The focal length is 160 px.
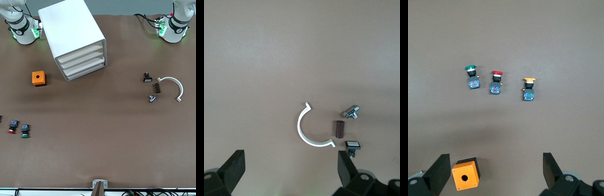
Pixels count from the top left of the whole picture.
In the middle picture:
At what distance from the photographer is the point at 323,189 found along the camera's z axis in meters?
0.657

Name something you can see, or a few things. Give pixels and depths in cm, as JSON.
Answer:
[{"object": "white curved clip", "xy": [303, 137], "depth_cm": 59.9}]

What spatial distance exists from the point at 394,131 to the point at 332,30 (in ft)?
1.430

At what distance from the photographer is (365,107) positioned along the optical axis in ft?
1.912

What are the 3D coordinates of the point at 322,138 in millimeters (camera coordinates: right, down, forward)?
(80, 160, 615)

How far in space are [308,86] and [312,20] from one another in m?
0.225

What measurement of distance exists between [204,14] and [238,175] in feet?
2.028

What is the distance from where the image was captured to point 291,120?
60.7cm

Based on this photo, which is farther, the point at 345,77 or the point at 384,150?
the point at 384,150

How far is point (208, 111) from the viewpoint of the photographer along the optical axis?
0.618 metres

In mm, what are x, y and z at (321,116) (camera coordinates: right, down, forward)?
(72, 70, 598)

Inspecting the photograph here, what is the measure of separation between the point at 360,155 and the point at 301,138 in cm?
24.6

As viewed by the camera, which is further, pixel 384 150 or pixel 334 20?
pixel 384 150

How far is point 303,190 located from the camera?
664 mm

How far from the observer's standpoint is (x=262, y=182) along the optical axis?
2.185ft

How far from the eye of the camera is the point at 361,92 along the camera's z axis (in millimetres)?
573

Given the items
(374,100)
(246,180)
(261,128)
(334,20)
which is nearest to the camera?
(334,20)

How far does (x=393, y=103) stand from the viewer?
1.886ft
